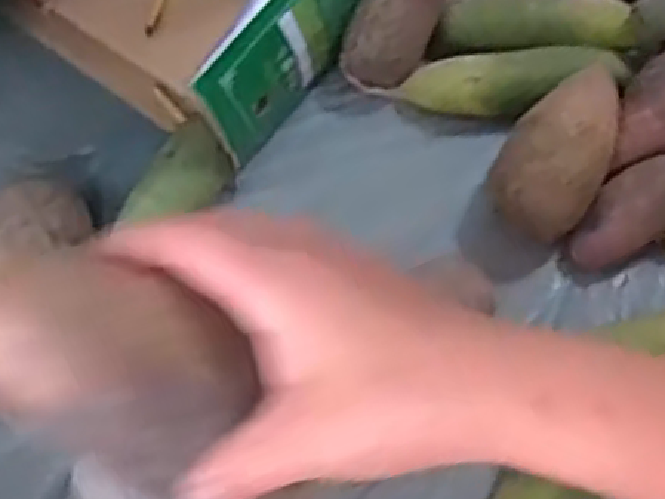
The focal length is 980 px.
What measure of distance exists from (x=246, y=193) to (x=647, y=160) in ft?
1.119

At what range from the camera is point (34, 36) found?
0.883 m

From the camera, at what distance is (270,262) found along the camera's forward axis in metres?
0.322

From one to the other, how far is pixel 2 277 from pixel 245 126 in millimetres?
490

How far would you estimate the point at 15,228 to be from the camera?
0.737 meters

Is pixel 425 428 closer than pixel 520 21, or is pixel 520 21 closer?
pixel 425 428

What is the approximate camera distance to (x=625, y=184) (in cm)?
76.2

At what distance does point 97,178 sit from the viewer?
85.2 cm

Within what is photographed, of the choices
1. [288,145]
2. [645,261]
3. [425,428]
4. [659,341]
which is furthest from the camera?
[288,145]

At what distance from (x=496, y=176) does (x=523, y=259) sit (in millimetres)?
70

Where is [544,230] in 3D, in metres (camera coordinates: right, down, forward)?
(0.167, -0.015, 0.759)

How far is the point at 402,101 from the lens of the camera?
2.797 ft

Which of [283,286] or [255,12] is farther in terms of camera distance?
[255,12]

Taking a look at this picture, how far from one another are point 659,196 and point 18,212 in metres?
0.490

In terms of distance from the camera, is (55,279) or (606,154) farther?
(606,154)

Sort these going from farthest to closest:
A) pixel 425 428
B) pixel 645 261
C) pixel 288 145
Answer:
pixel 288 145 > pixel 645 261 > pixel 425 428

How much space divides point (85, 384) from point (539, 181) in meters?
0.503

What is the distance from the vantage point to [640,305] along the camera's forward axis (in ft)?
2.527

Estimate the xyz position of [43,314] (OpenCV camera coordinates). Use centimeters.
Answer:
(-8.9, 2.0, 31.5)

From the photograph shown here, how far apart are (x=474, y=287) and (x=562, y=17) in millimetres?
263

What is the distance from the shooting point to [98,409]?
1.043ft

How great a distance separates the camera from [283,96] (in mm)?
834

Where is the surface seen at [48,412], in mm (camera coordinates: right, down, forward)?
(-88, 50, 315)
